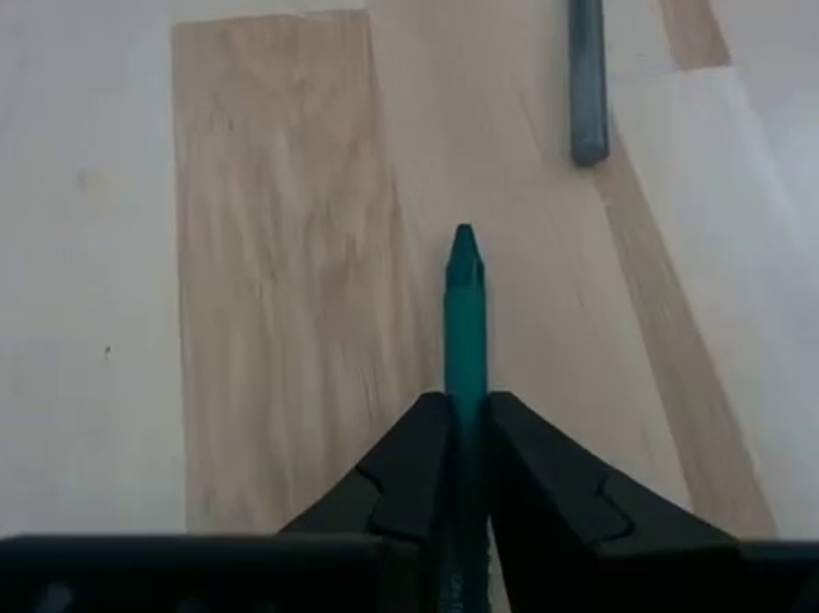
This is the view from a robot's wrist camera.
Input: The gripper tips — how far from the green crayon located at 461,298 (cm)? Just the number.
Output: 3.1
